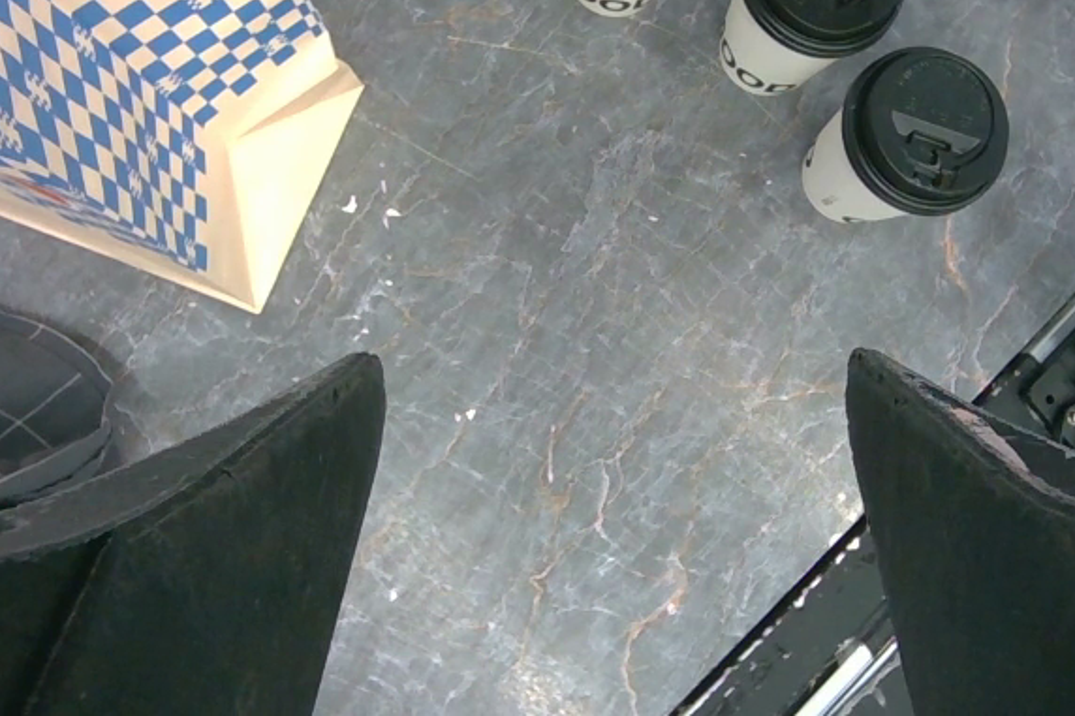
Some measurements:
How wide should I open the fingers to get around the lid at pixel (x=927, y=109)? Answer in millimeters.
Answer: 86 millimeters
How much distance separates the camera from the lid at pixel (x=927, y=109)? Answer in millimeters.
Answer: 416 millimeters
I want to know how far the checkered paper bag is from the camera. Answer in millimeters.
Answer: 278 millimeters
